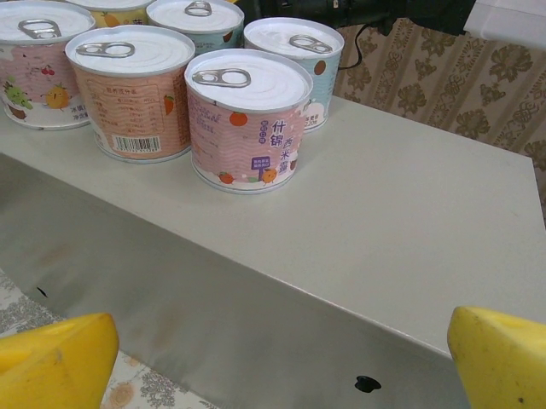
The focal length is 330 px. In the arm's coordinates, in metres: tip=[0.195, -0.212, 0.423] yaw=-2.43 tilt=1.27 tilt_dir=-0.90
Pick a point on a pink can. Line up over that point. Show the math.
Pink can: at (38, 91)
Spot straight below the gripper: (267, 394)
Error right in the image ≈ -0.156 m
Error up in the image ≈ 0.165 m
Image right, in the arm's axes = (cos(yaw), sin(yaw)) = (cos(-2.43), sin(-2.43)) = (-0.757, -0.653)
Image up, in the arm's axes = (-sin(yaw), cos(yaw)) = (0.653, -0.757)
Move = error right × image right + error up × image up = -0.156 × (-0.757, -0.653) + 0.165 × (0.653, -0.757) = (0.226, -0.023) m
Goal = tip + move = (0.195, -0.212) + (0.226, -0.023) = (0.421, -0.235) m
Length of the move = √(0.226² + (-0.023)²) = 0.227 m
Lined up before moving (within 0.02 m)? 0.227 ≥ 0.02, so no
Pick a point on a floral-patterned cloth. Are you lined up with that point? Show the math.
Floral-patterned cloth: at (137, 387)
Spot straight below the gripper: (267, 394)
Error right in the image ≈ -0.149 m
Error up in the image ≈ 0.107 m
Image right, in the arm's axes = (cos(yaw), sin(yaw)) = (cos(-2.43), sin(-2.43)) = (-0.757, -0.653)
Image up, in the arm's axes = (-sin(yaw), cos(yaw)) = (0.653, -0.757)
Move = error right × image right + error up × image up = -0.149 × (-0.757, -0.653) + 0.107 × (0.653, -0.757) = (0.183, 0.016) m
Goal = tip + move = (0.195, -0.212) + (0.183, 0.016) = (0.378, -0.196) m
Length of the move = √(0.183² + 0.016²) = 0.184 m
Lined up (within 0.02 m)? 0.184 ≥ 0.02, so no
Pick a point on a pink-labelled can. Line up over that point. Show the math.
Pink-labelled can: at (247, 94)
Spot straight below the gripper: (267, 394)
Error right in the image ≈ -0.018 m
Error up in the image ≈ 0.131 m
Image right, in the arm's axes = (cos(yaw), sin(yaw)) = (cos(-2.43), sin(-2.43)) = (-0.757, -0.653)
Image up, in the arm's axes = (-sin(yaw), cos(yaw)) = (0.653, -0.757)
Move = error right × image right + error up × image up = -0.018 × (-0.757, -0.653) + 0.131 × (0.653, -0.757) = (0.099, -0.087) m
Goal = tip + move = (0.195, -0.212) + (0.099, -0.087) = (0.294, -0.299) m
Length of the move = √(0.099² + (-0.087)²) = 0.132 m
Lined up before moving (within 0.02 m)? 0.132 ≥ 0.02, so no
